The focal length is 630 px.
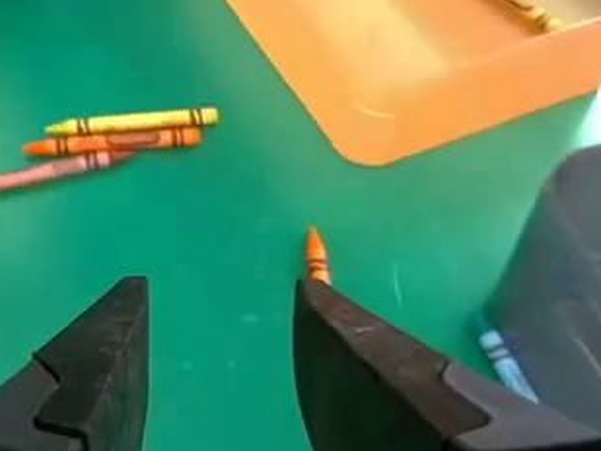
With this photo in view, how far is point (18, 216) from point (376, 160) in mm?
181

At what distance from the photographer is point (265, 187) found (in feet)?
1.057

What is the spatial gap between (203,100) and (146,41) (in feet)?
0.205

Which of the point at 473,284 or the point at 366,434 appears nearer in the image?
the point at 366,434

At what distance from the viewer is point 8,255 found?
28.0 centimetres

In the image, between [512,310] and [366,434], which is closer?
[366,434]

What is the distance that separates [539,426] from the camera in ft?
0.223

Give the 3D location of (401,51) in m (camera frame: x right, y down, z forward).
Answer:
(0.058, -0.104, 0.392)

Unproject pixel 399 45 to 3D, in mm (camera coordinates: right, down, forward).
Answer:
(57, -108, 394)

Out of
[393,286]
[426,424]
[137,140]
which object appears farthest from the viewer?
[137,140]

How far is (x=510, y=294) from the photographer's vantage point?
0.271m

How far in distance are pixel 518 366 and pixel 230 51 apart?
229 millimetres

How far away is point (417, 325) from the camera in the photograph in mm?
289

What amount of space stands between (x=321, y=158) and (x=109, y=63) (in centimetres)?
14.0

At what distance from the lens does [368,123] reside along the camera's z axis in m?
0.305

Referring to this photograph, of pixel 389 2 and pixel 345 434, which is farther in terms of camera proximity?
pixel 389 2

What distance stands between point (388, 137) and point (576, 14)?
0.168 m

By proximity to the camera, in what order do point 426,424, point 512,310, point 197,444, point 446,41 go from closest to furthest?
point 426,424, point 197,444, point 512,310, point 446,41

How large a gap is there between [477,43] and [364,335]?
1.156ft

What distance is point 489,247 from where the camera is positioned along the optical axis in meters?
0.318

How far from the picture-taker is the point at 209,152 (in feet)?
1.087

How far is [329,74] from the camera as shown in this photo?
313mm

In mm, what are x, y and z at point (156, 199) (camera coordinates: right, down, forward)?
(-72, -13, 310)
